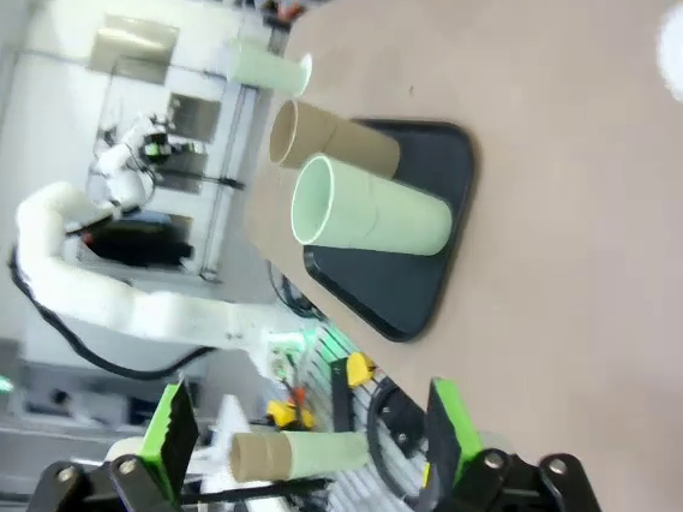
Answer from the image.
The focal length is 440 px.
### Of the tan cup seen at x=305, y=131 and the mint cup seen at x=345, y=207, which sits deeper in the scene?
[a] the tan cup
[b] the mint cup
[a] the tan cup

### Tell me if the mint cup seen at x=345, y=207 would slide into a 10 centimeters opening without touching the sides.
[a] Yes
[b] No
[a] Yes

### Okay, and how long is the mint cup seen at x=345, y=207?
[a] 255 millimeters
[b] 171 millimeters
[b] 171 millimeters

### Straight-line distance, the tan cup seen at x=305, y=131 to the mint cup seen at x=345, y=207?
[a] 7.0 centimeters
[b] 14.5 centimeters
[b] 14.5 centimeters

